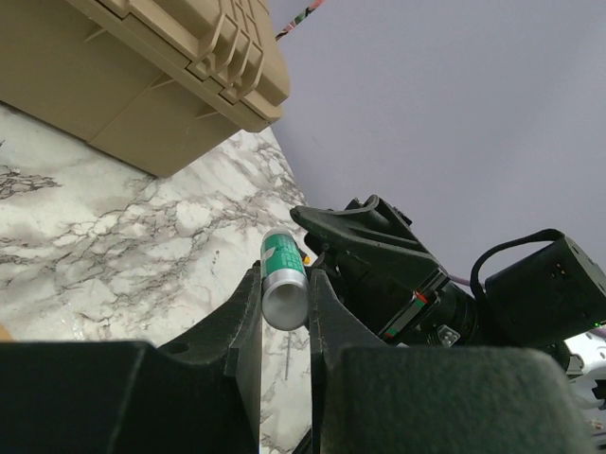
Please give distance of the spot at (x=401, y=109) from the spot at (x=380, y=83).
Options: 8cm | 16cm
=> 8cm
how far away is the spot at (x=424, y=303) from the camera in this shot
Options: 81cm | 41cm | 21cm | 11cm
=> 21cm
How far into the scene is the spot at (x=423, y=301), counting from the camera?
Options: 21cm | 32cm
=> 21cm
